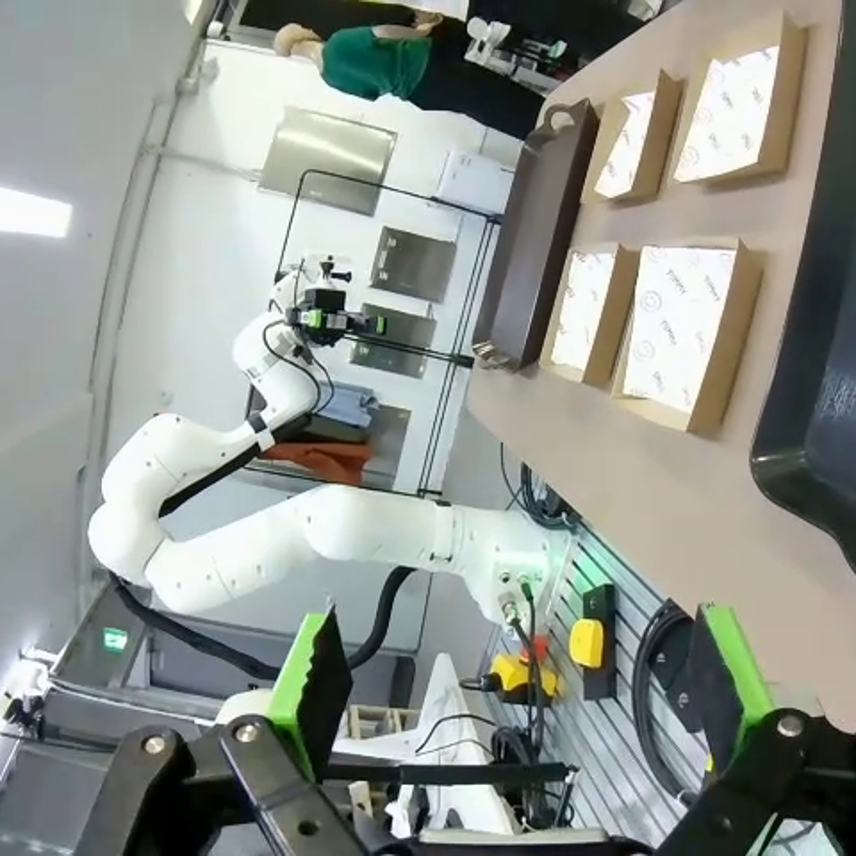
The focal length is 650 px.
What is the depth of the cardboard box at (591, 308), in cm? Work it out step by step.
Actual size ≈ 14.8 cm
Edge pixels: (572, 378), (609, 244)
Apparent size = √((609 - 572)² + (378 - 244)²) = 139 px
Distance = focal length × actual size / apparent size = 650 × 14.8 / 139 = 69.2 cm
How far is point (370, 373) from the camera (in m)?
4.374
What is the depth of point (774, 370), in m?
0.362
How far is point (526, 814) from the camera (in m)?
0.869
